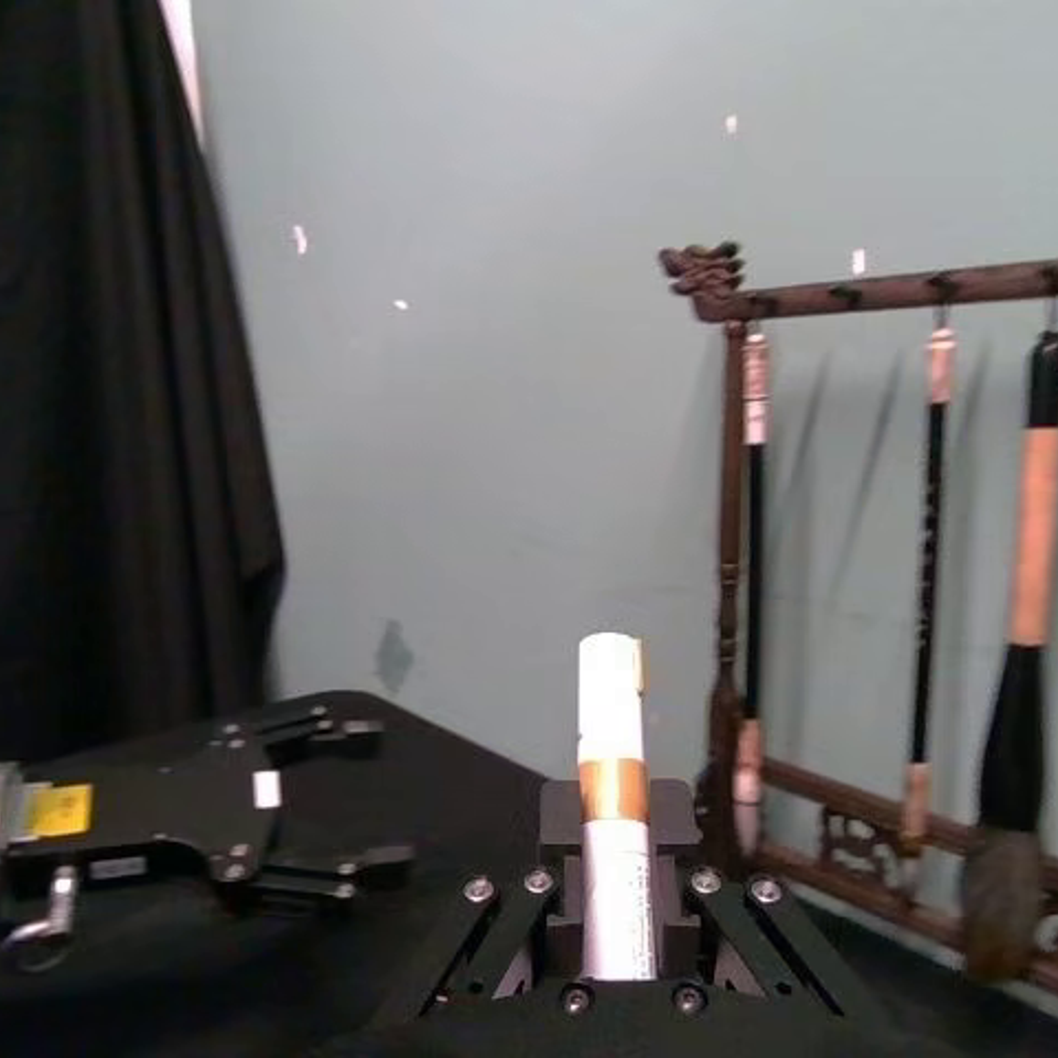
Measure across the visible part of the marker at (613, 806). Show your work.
Physical size ≈ 1.2 cm
Edges: (583, 807), (649, 806)
Size in pixels = √((649 - 583)² + (807 - 806)²) = 66 px
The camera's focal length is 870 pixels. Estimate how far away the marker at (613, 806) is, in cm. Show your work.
Depth = focal length × physical size / size in pixels = 870 × 1.2 / 66 = 15.8 cm
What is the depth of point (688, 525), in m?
0.54
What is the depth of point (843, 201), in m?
0.44
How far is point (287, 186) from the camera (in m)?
0.86
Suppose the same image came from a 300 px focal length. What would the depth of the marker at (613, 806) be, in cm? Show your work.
Depth = focal length × physical size / size in pixels = 300 × 1.2 / 66 = 5.5 cm
